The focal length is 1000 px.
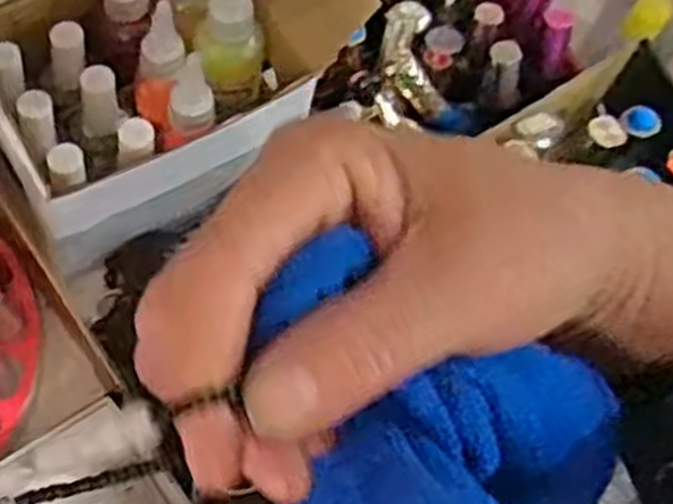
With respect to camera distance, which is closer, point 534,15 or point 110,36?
point 110,36

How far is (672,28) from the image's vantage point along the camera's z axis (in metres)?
0.634

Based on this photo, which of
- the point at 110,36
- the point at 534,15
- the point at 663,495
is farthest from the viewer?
the point at 534,15

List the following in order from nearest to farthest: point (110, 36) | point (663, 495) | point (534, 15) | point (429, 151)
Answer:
point (429, 151) → point (663, 495) → point (110, 36) → point (534, 15)

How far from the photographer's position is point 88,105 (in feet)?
1.541

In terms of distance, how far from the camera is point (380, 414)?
0.239 meters

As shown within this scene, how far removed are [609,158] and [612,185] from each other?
1.174 ft

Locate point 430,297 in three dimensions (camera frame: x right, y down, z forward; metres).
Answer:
(0.018, 0.009, 0.216)

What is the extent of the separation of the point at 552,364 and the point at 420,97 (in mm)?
371

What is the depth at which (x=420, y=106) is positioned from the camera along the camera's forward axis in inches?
24.72

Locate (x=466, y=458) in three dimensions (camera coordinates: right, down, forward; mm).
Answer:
(28, 48, 244)

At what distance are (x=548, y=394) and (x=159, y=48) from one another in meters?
0.268

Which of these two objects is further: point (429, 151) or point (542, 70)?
point (542, 70)

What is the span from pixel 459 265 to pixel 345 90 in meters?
0.412

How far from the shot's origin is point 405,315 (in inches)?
8.39

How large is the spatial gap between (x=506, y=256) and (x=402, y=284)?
22 millimetres

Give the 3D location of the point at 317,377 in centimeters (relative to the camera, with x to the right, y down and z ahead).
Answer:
(-0.5, 2.5, 20.5)

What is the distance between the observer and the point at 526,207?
23.3 centimetres

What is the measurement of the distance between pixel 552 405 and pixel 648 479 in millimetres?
28

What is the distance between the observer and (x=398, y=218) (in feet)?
0.755

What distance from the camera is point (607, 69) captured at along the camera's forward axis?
641 mm

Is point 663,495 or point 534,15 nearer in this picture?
point 663,495

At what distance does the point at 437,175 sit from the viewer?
234mm
